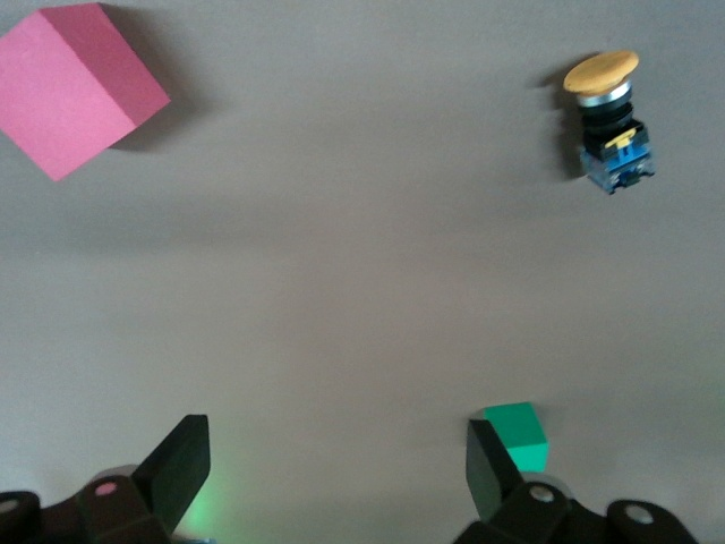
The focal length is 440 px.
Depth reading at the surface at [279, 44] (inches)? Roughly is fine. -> 10 in
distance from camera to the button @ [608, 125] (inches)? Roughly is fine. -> 10 in
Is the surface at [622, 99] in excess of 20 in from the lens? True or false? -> false
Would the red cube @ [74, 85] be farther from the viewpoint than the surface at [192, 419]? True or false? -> true
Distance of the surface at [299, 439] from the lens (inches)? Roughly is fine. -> 18 in
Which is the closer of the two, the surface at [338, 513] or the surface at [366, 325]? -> the surface at [366, 325]
